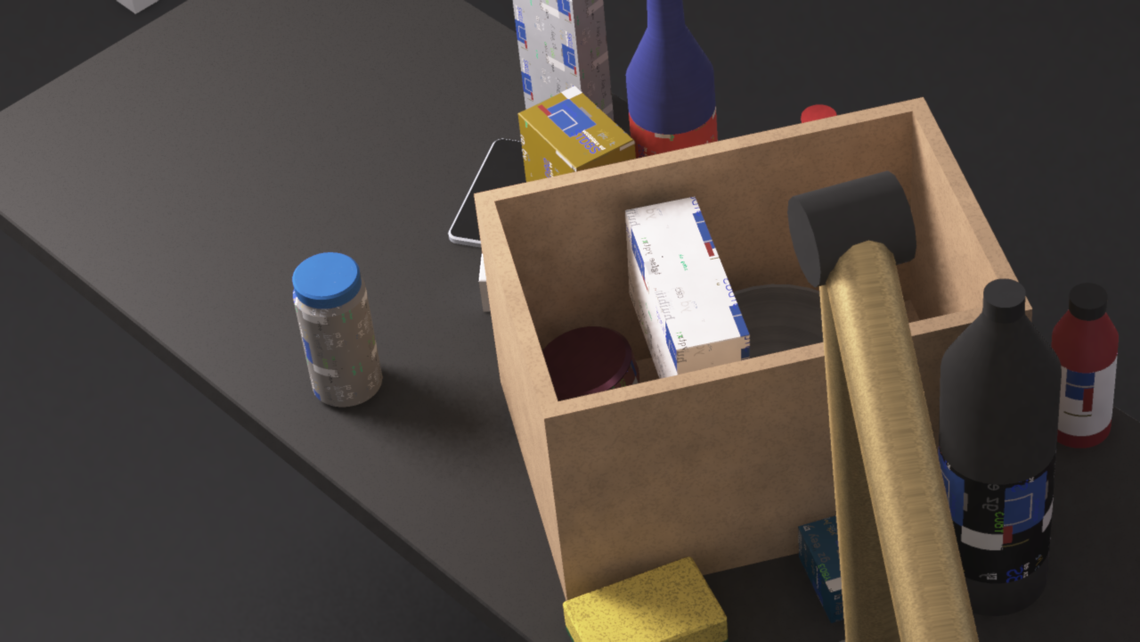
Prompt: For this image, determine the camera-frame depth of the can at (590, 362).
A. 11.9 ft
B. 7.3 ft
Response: B

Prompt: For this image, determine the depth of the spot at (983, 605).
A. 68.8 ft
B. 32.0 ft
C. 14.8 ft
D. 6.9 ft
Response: D

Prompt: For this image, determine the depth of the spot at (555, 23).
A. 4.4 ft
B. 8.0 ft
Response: B

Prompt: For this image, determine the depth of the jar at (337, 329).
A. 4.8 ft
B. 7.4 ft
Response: B

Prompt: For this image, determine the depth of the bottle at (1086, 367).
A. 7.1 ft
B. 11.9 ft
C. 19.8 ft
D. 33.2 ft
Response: A

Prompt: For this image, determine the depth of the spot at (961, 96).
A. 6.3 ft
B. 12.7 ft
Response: B

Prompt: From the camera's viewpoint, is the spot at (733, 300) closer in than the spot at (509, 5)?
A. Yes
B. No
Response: A

